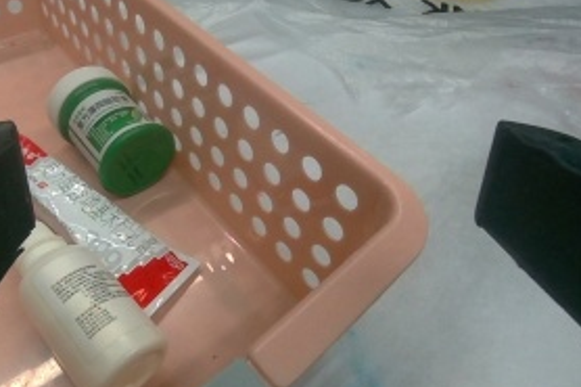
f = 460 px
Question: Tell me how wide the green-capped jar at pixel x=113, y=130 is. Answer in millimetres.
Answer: Best guess: 34 millimetres.

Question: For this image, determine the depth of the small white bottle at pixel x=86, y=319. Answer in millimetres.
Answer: 148 millimetres, roughly.

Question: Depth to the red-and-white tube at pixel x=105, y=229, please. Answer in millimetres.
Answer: 192 millimetres from the camera.

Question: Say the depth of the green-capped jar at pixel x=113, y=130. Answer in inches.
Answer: 7.8 inches or so.

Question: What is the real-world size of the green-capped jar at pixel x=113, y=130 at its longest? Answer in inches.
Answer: close to 2.6 inches

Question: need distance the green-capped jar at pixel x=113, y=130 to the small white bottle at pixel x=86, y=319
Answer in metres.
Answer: roughly 0.082 metres

